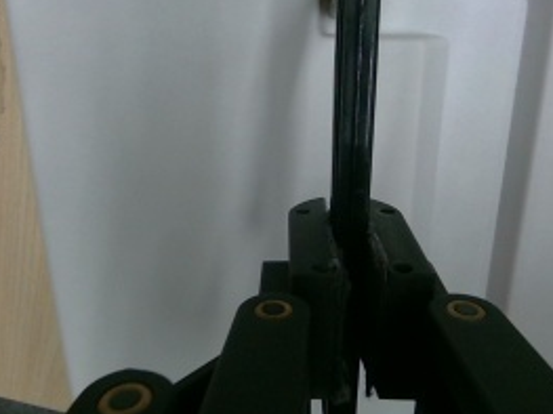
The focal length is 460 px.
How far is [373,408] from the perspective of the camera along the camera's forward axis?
0.180m

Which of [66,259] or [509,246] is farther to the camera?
[66,259]

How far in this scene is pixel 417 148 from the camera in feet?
0.518

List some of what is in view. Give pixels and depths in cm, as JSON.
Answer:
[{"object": "lid", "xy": [171, 164], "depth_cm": 17.2}, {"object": "handle", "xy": [354, 91], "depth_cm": 8.7}]

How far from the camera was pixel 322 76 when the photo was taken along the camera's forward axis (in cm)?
15.4

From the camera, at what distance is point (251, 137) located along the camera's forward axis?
16.5 cm

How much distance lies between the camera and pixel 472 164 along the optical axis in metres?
0.157

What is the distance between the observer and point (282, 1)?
0.487ft

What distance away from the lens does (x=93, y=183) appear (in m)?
0.178

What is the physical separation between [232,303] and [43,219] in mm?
82

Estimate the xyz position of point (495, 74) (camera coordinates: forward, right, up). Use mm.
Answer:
(147, 73, 44)

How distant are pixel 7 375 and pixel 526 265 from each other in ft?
0.754

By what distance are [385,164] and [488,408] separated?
0.116 metres

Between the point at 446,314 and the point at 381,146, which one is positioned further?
the point at 381,146

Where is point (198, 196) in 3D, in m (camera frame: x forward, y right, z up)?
(0.174, -0.029, 0.004)

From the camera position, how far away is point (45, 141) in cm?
17.5

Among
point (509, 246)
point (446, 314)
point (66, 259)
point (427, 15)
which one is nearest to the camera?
point (446, 314)

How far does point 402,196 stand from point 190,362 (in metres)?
0.115
